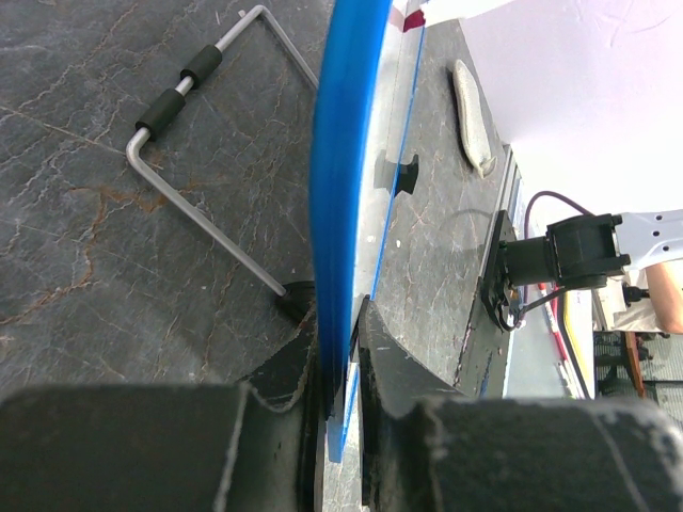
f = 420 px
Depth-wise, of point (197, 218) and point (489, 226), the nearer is point (197, 218).
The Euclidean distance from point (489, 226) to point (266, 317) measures 0.446 m.
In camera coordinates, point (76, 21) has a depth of 0.168 m.
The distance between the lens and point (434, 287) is 0.404 m.
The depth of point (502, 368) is 0.521 m.
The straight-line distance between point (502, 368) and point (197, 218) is 0.447 m.
